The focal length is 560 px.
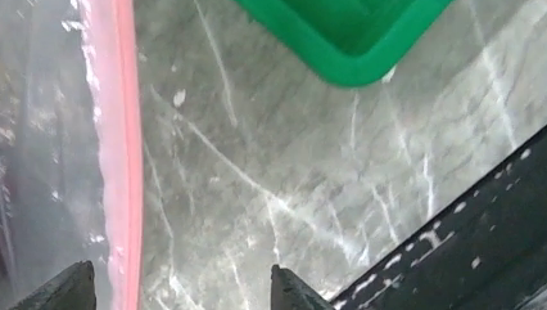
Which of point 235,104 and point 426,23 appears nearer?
point 426,23

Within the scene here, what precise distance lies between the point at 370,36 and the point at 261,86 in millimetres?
69

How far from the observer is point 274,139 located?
0.966 ft

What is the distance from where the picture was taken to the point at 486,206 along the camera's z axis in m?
0.296

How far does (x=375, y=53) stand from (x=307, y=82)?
6.7 cm

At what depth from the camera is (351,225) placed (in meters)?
0.296

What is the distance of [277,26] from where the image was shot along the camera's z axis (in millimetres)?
231

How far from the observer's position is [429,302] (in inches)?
11.65

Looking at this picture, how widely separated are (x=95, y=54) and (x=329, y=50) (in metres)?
0.106

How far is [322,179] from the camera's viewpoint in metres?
0.296

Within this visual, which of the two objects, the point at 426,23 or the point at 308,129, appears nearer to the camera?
the point at 426,23

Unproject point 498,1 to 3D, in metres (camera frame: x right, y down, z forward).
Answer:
(0.109, -0.074, 0.295)

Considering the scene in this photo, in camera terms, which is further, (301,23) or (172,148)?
(172,148)

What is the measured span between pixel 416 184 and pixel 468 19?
0.277 ft

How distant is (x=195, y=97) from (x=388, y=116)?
100mm

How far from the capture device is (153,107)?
29.3 cm

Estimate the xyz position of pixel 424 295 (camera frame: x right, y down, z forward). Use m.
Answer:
(0.078, 0.074, 0.296)

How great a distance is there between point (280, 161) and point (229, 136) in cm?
3.0

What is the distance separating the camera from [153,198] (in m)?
0.295

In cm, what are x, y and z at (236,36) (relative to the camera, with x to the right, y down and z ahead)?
(-2.0, -6.0, 29.3)

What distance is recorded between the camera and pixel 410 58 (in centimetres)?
29.5
